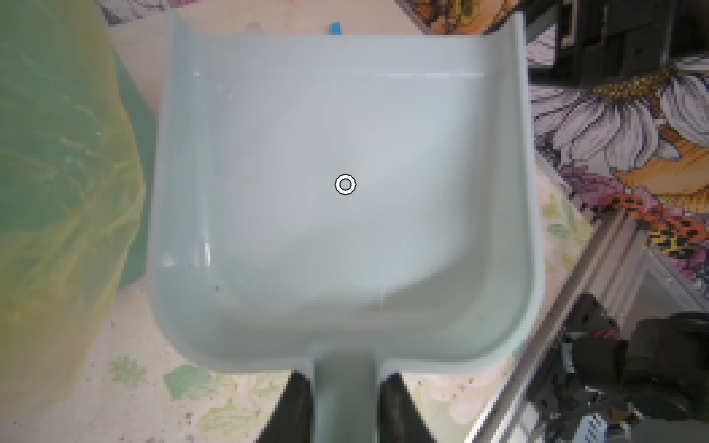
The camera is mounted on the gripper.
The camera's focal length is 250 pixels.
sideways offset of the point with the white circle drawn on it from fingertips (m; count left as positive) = -0.001
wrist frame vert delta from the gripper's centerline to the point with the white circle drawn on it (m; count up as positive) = 0.051
